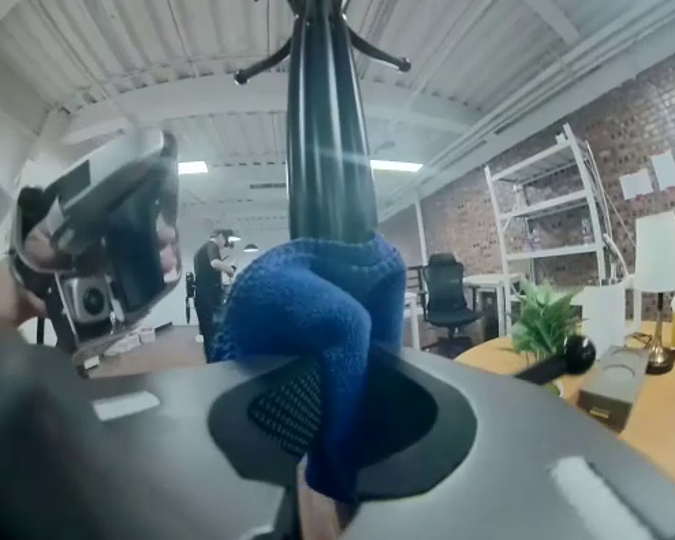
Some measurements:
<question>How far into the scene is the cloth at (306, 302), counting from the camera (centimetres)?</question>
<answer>8.8cm.</answer>
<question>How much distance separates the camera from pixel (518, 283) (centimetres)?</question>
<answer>200.5cm.</answer>
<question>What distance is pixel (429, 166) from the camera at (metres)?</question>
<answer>2.943m.</answer>
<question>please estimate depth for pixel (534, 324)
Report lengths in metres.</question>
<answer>0.256m.</answer>
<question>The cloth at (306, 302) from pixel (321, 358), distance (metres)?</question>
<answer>0.026m.</answer>
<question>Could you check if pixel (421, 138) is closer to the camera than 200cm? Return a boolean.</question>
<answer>False</answer>
